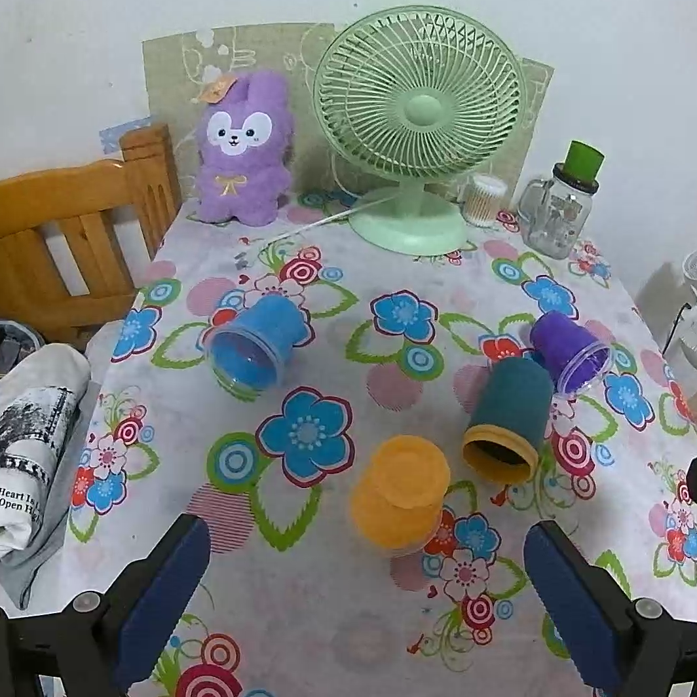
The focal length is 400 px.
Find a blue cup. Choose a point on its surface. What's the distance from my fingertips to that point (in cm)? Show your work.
Where the fingertips would meet: at (363, 509), depth ≈ 13.1 cm
Blue cup: at (260, 325), depth ≈ 32.5 cm
Ahead = object depth − fingertip depth = 32.5 − 13.1 = 19.4 cm
Right of the fingertips ≈ -8.7 cm
Down from the fingertips ≈ -10.2 cm
Straight-line distance = √(ahead² + right² + down²) = √(19.4² + (-8.7)² + (-10.2)²) = 23.6 cm
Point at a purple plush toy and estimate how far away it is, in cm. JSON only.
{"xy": [242, 133], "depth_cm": 42.0}
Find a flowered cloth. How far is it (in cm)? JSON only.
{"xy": [314, 653], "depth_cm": 25.1}
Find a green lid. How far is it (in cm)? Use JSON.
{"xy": [583, 159], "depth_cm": 42.0}
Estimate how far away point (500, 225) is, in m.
0.59
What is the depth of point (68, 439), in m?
0.46
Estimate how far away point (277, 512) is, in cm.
30.9
